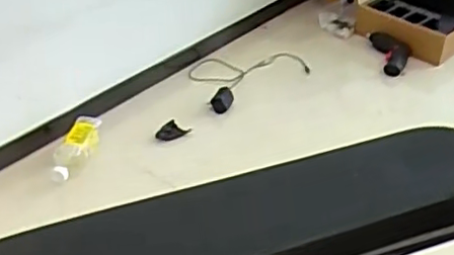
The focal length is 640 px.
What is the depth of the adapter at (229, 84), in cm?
157.7
